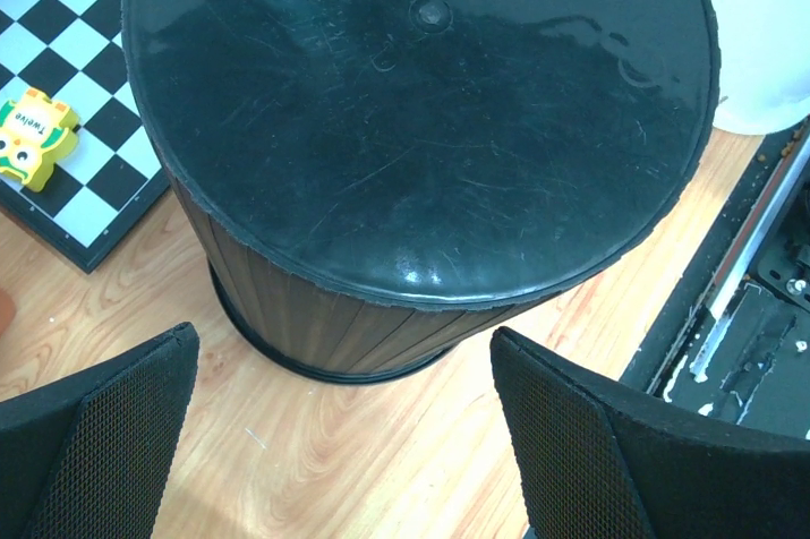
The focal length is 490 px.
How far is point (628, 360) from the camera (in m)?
0.41
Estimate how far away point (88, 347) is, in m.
0.38
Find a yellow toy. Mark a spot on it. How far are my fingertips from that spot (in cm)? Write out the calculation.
Where the fingertips would meet: at (342, 333), depth: about 14.9 cm
Yellow toy: at (31, 139), depth: about 36.7 cm
Forward = object depth - fingertip depth = 36.7 - 14.9 = 21.8 cm
Right of the fingertips: about -23.7 cm
Down from the fingertips: about -11.9 cm
Straight-line distance = sqrt(forward^2 + right^2 + down^2) = sqrt(21.8^2 + (-23.7)^2 + (-11.9)^2) = 34.3 cm
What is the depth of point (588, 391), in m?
0.09
